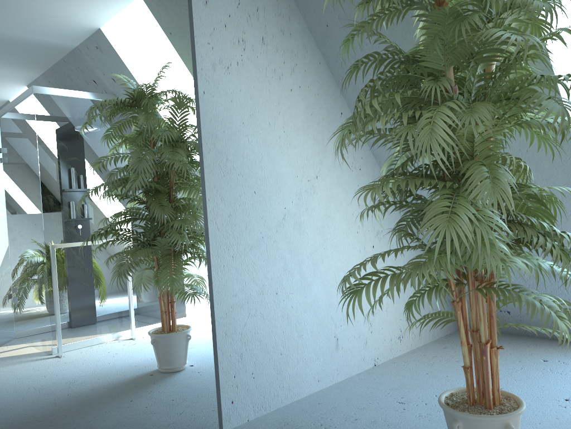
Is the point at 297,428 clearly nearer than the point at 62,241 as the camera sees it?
No

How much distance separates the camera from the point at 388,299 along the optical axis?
124 inches

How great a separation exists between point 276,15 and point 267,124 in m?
0.59

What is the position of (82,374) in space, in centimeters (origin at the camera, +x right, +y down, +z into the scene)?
(-75, 59, 184)

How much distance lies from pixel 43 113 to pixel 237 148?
0.87 metres

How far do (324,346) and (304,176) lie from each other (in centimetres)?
94

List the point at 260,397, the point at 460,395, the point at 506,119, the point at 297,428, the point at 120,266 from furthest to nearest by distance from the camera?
the point at 260,397 > the point at 297,428 > the point at 120,266 > the point at 460,395 > the point at 506,119

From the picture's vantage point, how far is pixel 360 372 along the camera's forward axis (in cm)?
291

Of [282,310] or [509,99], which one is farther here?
[282,310]

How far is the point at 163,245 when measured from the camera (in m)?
2.09

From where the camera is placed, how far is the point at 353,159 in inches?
117

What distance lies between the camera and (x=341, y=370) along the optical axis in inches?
110

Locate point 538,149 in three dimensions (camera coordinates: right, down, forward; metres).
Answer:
(0.97, -0.25, 1.90)

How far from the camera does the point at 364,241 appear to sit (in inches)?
118

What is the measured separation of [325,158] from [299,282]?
28.3 inches

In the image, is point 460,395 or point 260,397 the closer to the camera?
point 460,395

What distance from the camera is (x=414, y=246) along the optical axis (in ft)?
5.47

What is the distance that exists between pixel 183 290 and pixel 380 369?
1.41 m

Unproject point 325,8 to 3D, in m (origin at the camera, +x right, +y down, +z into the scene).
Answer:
(0.21, -1.09, 2.62)

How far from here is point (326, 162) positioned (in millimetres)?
2805

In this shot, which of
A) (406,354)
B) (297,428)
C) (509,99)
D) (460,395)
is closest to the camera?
(509,99)

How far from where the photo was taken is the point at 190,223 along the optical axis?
2.19 m

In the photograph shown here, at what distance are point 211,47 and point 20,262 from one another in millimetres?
1250
